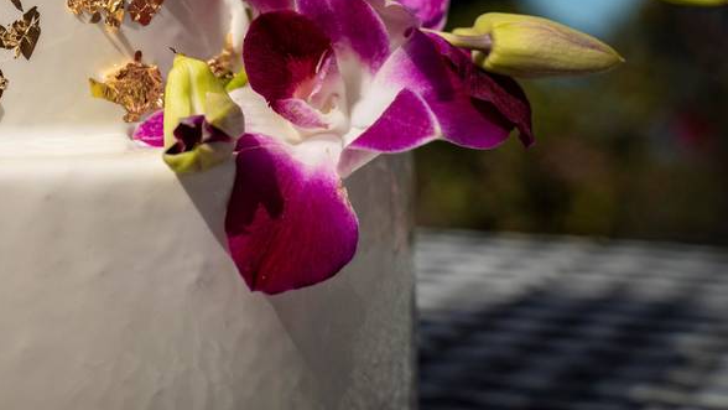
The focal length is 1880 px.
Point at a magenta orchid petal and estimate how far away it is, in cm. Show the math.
Location: (286, 218)
Endpoints: (254, 135), (311, 284)
Apparent span = √((311 - 254)² + (284 - 135)²) = 160 px
Real span ≈ 2.6 cm
Distance = focal length × real span / apparent span = 1880 × 2.6 / 160 = 30.6 cm
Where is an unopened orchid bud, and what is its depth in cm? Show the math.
Location: (534, 47)
Endpoints: (452, 34), (623, 60)
Apparent span = √((623 - 452)² + (60 - 34)²) = 173 px
Real span ≈ 2.9 cm
Distance = focal length × real span / apparent span = 1880 × 2.9 / 173 = 31.5 cm
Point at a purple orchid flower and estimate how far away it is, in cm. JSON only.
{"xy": [338, 107], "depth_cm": 31.6}
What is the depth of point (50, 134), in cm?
31.4
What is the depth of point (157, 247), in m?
0.307
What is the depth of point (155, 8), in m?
0.325
